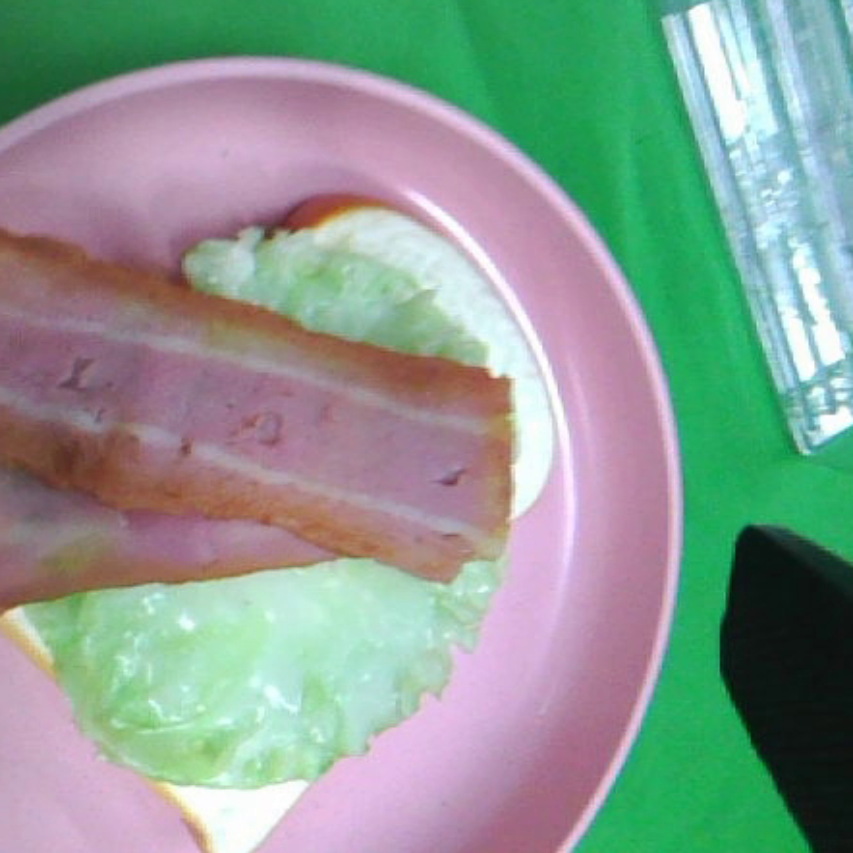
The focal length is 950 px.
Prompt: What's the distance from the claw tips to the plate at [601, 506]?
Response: My estimate: 148 mm.

